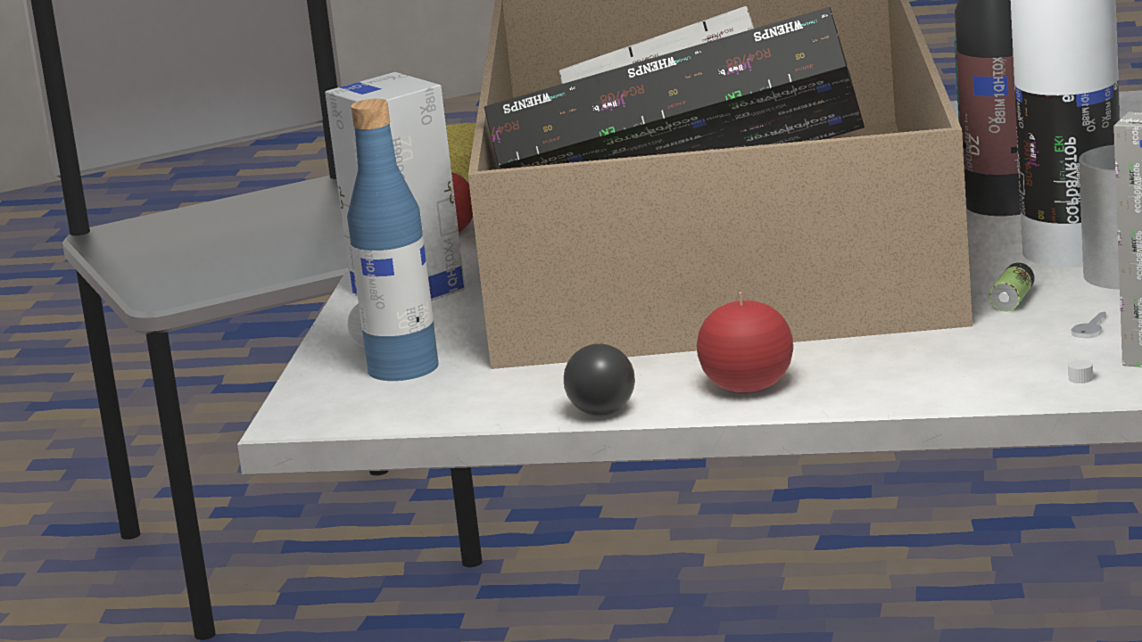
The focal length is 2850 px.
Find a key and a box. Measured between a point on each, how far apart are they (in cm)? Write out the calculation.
Key: at (1089, 327), depth ≈ 231.1 cm
Box: at (690, 100), depth ≈ 238.6 cm
Offset in the image plane ≈ 37.3 cm
Depth offset = 238.6 − 231.1 = 7.5 cm
Straight-line distance = √(offset in the image plane² + depth offset²) = √(37.3² + 7.5²) = 38.0 cm
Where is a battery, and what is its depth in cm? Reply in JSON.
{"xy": [1012, 286], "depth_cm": 236.4}
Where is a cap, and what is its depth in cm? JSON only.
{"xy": [1080, 371], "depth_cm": 220.8}
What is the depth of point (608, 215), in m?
2.320
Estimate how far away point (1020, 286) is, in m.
2.371
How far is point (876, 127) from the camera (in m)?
2.894
